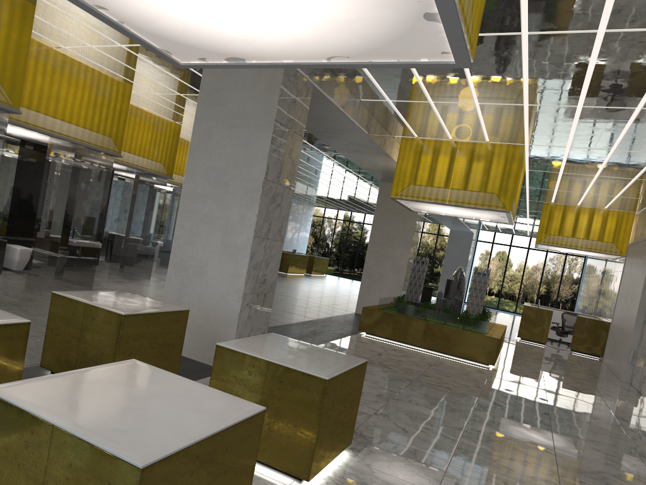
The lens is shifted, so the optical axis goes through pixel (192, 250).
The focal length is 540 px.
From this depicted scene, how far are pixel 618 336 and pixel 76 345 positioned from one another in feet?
65.4

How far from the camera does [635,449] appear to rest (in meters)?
9.03

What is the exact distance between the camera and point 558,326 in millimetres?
23808

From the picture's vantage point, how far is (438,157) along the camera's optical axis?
1498 centimetres

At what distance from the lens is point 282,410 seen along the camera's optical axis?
549 cm

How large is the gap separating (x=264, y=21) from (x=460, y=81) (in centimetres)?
729

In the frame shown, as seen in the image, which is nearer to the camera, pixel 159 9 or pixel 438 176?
pixel 159 9

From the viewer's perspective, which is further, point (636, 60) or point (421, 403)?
point (421, 403)

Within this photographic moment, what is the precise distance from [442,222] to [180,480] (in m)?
36.6

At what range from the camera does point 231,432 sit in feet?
11.7

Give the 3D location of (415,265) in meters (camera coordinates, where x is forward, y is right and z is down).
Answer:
(17.68, 7.33, 0.49)

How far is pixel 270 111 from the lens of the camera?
9098 millimetres

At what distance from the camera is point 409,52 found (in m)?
4.54

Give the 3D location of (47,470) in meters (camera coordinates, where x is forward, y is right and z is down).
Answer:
(3.07, -0.83, 1.25)

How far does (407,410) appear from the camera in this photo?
29.1 feet

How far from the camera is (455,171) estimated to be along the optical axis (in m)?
14.7

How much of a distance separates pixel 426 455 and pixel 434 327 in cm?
904

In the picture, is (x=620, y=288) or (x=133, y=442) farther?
(x=620, y=288)

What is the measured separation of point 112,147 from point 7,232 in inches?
166

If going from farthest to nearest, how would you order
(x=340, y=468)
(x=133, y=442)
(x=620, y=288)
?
(x=620, y=288)
(x=340, y=468)
(x=133, y=442)

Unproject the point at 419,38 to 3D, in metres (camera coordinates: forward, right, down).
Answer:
(4.23, 1.80, -1.66)

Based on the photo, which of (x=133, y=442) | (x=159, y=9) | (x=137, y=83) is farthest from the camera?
(x=137, y=83)

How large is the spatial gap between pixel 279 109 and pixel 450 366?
8.58 m
